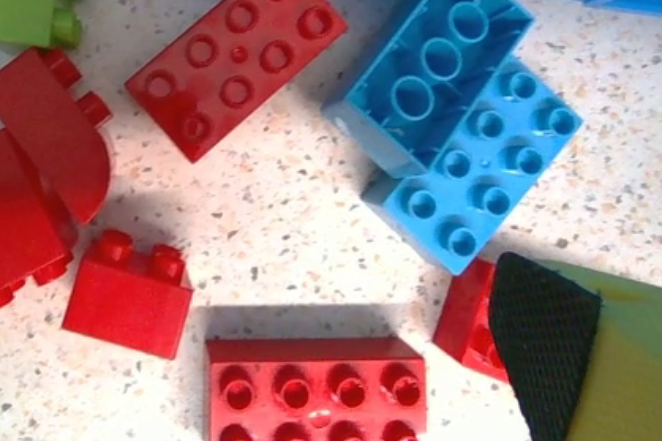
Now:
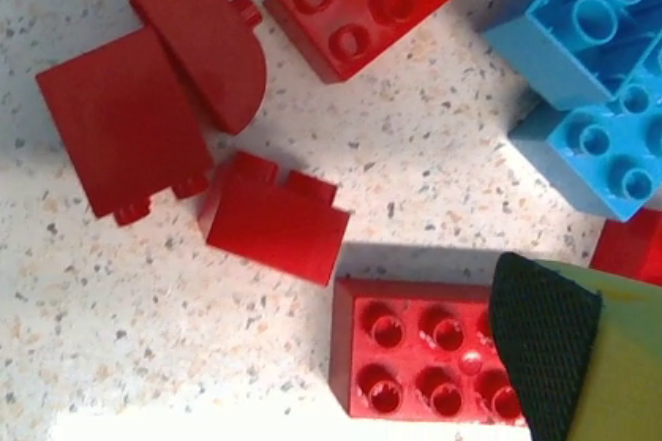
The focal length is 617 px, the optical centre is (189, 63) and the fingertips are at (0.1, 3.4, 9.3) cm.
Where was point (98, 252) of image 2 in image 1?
out of view
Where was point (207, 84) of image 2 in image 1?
[56, 180]
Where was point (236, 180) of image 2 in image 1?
[88, 266]
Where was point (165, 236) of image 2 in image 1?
[44, 311]
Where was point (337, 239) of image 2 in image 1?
[182, 315]
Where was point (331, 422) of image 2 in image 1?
out of view
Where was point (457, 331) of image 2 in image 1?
[305, 389]
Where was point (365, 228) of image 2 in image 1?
[231, 291]
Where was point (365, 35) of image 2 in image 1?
[209, 120]
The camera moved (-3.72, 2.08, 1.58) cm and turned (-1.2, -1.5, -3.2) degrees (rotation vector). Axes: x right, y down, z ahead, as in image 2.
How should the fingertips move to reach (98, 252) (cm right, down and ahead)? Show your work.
In image 1: out of view, so can't triangulate
Depth by eye ~ 17.6 cm
Right of the camera = (x - centre x) * depth / focal length = (98 - 189) * 17.6 / 617 = -2.6 cm
Down from the camera = (y - centre y) * depth / focal length = (252 - 63) * 17.6 / 617 = 5.4 cm
Offset = (right, down, depth) - fingertips = (-2.6, 5.4, 17.6) - (0.1, 3.4, 9.3) = (-2.7, 2.0, 8.3) cm
If I closed now, would that point be between the fingertips? no
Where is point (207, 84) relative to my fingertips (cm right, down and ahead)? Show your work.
In image 1: (56, 180)
Lens distortion: small
With the camera's turn undone = (56, 180) rotated by (1.2, 1.5, 3.2) degrees = (67, 159)
Disparity in x = 67 - 207 = -140 px
Pixels from centre = 67 - 189 = -122 px
Depth = (focal length * move right - pixels from centre * move ahead) / disparity = (617 * (-3.72) - (-122) * 1.58) / (-140) = (-2295.24 - (-192.76)) / (-140) = -2102.48 / (-140) = 15.0 cm
Right of the camera = (x - centre x) * depth / focal length = (207 - 189) * 15.0 / 617 = 0.4 cm
Down from the camera = (y - centre y) * depth / focal length = (84 - 63) * 15.0 / 617 = 0.5 cm
Offset = (right, down, depth) - fingertips = (0.4, 0.5, 15.0) - (0.1, 3.4, 9.3) = (0.3, -2.9, 5.7) cm
If I closed now, would that point be between the fingertips? no
